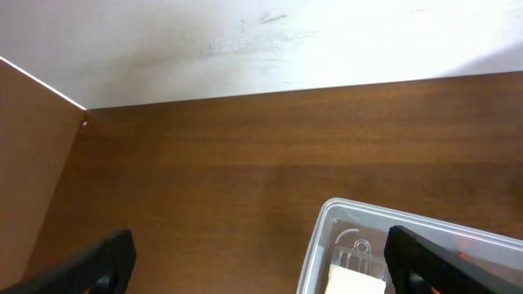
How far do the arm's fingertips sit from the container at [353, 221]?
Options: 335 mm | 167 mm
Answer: 335 mm
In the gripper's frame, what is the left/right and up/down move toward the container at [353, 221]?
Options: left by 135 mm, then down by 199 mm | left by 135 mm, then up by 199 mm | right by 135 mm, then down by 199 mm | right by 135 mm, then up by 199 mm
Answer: right by 135 mm, then down by 199 mm
